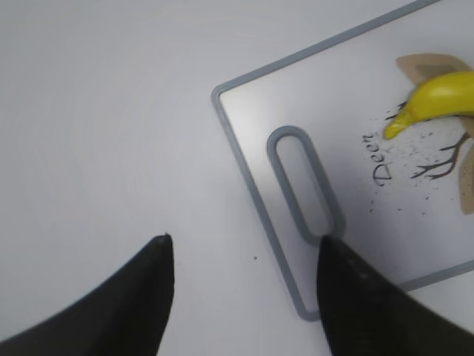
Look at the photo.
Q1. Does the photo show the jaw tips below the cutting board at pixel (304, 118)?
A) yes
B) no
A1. A

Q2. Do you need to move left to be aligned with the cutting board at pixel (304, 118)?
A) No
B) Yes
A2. A

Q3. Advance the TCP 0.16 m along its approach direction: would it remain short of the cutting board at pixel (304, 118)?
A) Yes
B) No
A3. A

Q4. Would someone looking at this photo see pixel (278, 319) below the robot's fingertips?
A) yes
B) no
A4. A

